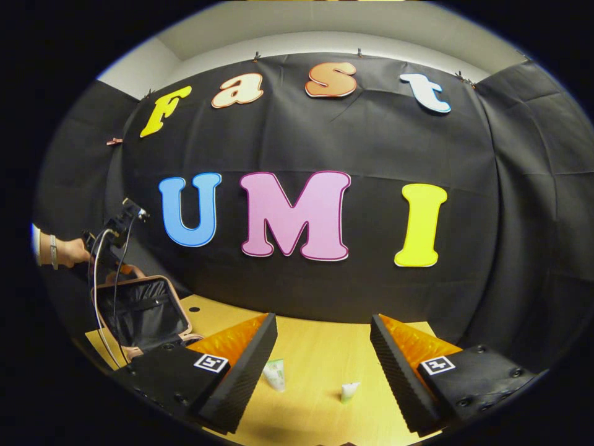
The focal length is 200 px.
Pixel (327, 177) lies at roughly 58 cm from the camera.
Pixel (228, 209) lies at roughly 66 cm from the camera.
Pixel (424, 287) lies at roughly 54 cm from the camera.
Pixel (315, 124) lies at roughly 58 cm from the camera.
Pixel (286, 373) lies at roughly 40 cm from the camera.
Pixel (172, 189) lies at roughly 69 cm from the camera.
